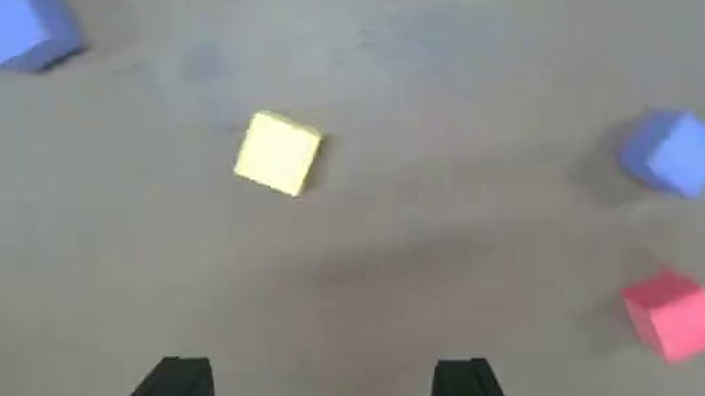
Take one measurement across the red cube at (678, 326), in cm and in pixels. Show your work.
Real span ≈ 8.8 cm
Edges: (655, 274), (691, 355)
Span in the image = √((691 − 655)² + (355 − 274)²) = 89 px
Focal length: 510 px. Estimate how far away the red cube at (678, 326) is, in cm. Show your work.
Depth = focal length × real span ÷ span in the image = 510 × 8.8 ÷ 89 = 50.4 cm
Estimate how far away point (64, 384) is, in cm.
57.6
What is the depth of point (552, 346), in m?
0.574
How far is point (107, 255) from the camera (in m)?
0.544
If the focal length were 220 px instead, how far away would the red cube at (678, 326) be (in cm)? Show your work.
Depth = focal length × real span ÷ span in the image = 220 × 8.8 ÷ 89 = 21.8 cm
